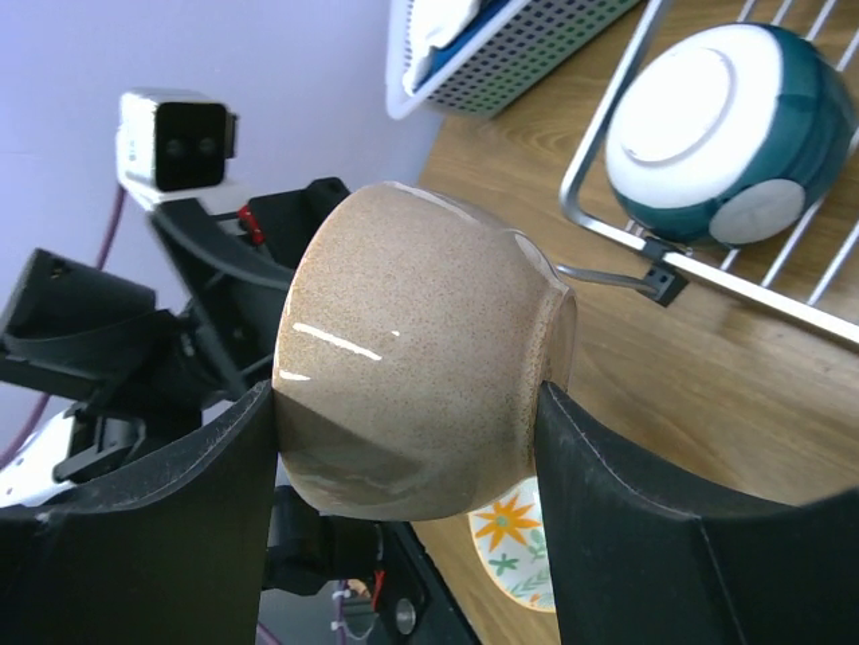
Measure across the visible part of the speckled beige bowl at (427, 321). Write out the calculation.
Real size ~ 9.4 cm
Edges: (380, 519), (463, 203)
Apparent size = sqrt((463 - 380)**2 + (519 - 203)**2) = 327 px
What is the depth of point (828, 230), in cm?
28.4
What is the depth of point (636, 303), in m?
0.373
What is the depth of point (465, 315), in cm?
13.4
